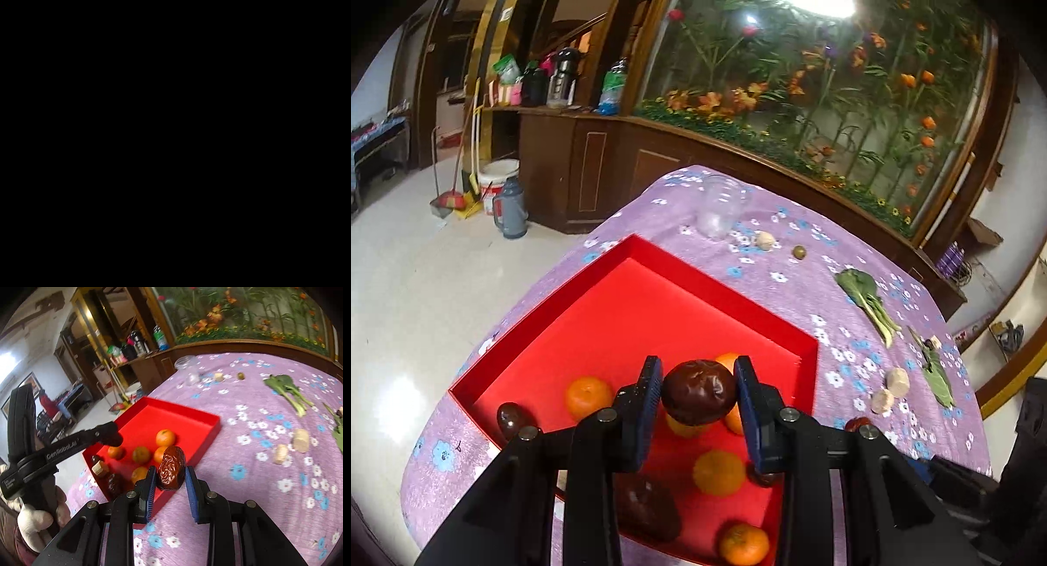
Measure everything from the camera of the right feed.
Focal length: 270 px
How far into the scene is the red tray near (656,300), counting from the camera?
about 26.6cm
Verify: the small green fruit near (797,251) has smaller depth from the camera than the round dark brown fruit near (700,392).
no
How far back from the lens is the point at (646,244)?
about 27.6cm
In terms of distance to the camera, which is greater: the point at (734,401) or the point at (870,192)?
the point at (870,192)
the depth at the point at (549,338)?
about 19.3cm
